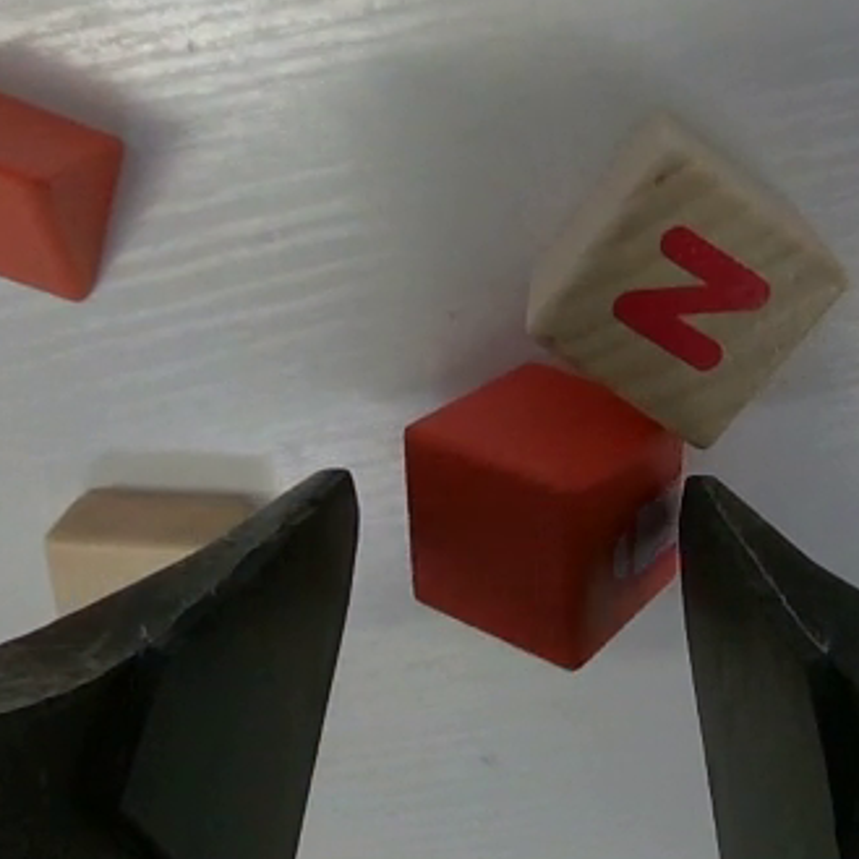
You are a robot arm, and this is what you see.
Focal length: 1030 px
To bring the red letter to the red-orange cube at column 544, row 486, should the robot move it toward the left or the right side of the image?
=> Left.
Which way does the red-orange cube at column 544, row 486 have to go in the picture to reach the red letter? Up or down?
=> Up.
